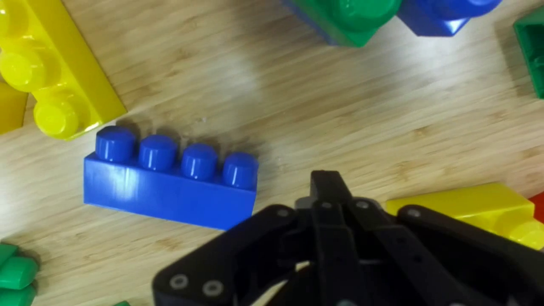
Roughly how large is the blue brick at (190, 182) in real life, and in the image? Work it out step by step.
Actual span ≈ 12.5 cm
Opposite edges: (84, 161), (255, 195)
Apparent span = √((255 - 84)² + (195 - 161)²) = 174 px
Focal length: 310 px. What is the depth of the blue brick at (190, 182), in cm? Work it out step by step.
Depth = focal length · actual span / apparent span = 310 · 12.5 / 174 = 22.3 cm
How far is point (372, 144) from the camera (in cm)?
25.2
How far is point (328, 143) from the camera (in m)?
0.251
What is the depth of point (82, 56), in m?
0.211
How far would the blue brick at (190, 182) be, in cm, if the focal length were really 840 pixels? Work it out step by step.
Depth = focal length · actual span / apparent span = 840 · 12.5 / 174 = 60.3 cm
